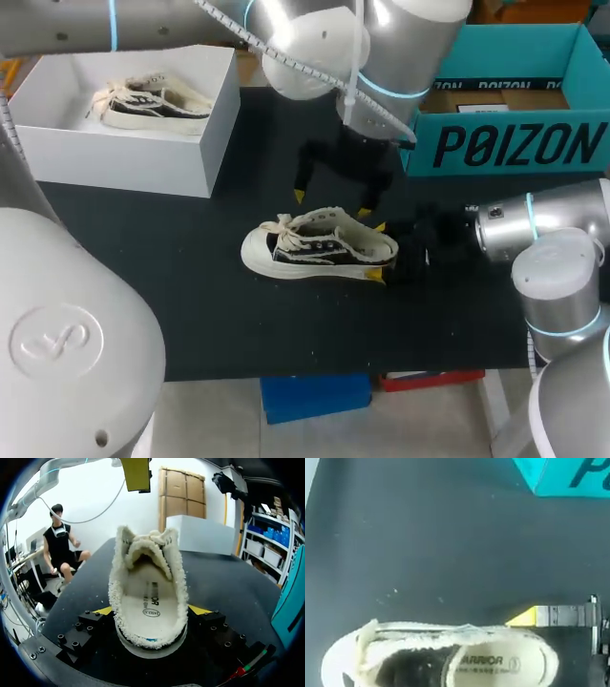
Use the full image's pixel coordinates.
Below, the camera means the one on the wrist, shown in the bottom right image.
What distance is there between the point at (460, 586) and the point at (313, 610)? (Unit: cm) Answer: about 21.1 cm
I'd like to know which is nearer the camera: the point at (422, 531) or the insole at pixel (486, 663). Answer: the insole at pixel (486, 663)
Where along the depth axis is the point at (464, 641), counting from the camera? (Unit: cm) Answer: about 16.0 cm
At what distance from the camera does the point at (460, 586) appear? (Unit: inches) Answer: about 10.4 in
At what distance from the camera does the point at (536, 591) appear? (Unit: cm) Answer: about 25.9 cm
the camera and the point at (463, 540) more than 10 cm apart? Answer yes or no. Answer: yes
